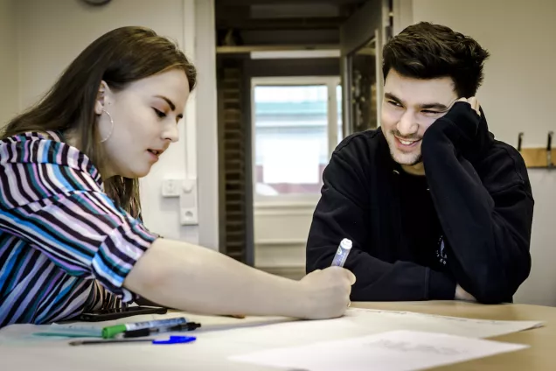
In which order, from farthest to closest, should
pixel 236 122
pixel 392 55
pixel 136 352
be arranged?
1. pixel 236 122
2. pixel 392 55
3. pixel 136 352

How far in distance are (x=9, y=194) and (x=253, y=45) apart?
19.5 feet

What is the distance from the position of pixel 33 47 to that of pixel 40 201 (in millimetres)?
2754

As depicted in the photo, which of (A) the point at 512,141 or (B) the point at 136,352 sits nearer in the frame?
(B) the point at 136,352

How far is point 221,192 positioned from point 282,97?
201 cm

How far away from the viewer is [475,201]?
153cm

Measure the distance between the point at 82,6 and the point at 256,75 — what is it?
4.06 meters

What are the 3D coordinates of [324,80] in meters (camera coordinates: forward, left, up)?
(8.03, -0.54, 1.22)

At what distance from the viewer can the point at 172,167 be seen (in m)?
3.45

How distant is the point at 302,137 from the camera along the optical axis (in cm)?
816

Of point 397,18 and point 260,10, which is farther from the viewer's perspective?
point 260,10

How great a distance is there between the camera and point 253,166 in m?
7.68

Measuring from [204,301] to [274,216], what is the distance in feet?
22.7

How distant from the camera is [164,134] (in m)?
1.26

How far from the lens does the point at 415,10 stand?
11.6 feet

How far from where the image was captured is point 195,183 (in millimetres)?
3430

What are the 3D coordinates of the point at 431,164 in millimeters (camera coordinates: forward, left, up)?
(1602, -355, 50)

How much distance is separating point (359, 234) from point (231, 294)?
75cm

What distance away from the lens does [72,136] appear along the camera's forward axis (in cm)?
120

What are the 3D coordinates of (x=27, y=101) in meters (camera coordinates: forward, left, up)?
(3.49, 1.26, 0.42)

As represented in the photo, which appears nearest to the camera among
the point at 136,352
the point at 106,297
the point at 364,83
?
the point at 136,352

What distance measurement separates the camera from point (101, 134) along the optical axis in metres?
1.24
